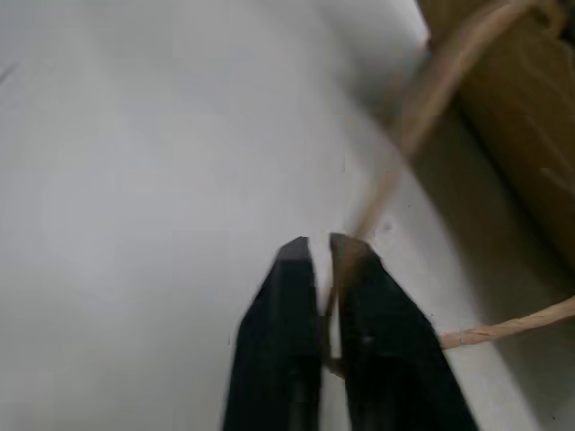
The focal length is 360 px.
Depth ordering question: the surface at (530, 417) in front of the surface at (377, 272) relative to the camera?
No.
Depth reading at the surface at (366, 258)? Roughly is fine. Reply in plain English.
It's roughly 0.08 m from the lens.
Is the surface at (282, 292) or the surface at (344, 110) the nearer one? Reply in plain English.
the surface at (282, 292)
